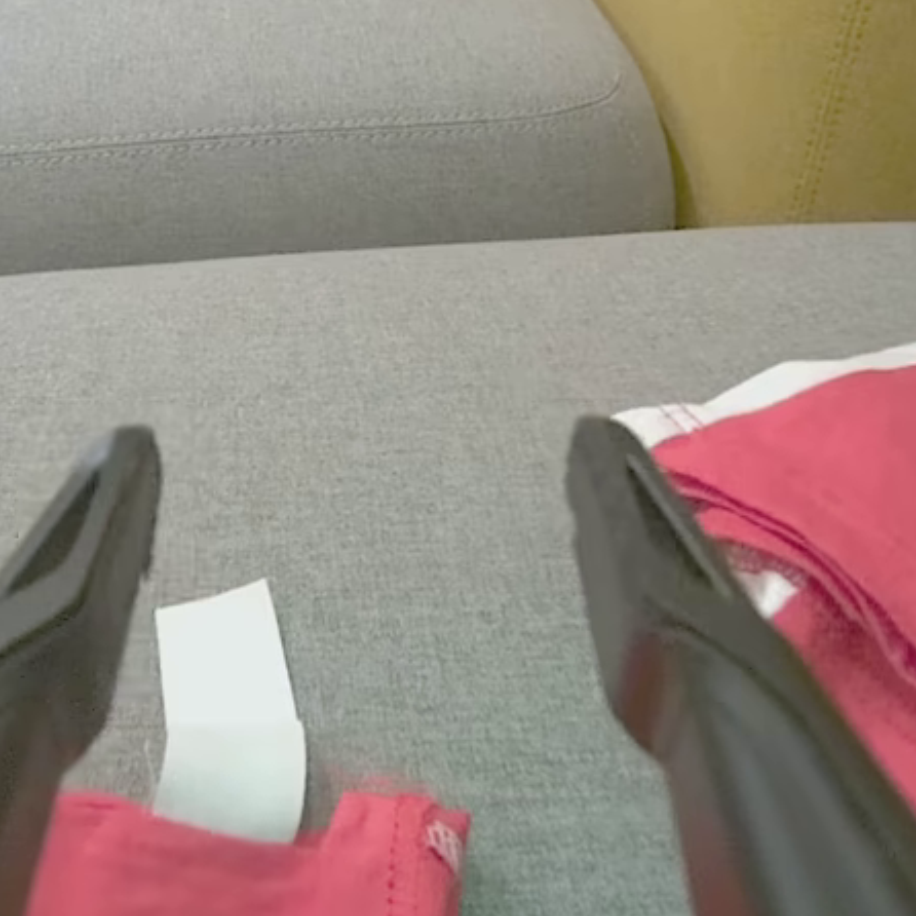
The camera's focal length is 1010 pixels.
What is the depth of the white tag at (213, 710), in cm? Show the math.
True span: about 2.7 cm
Edges: (163, 710), (296, 710)
Span in the image = 296 - 163 = 133 px
Depth = focal length * true span / span in the image = 1010 * 2.7 / 133 = 20.5 cm
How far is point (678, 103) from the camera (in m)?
0.58
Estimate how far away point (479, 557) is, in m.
0.23
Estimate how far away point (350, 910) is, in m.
0.16
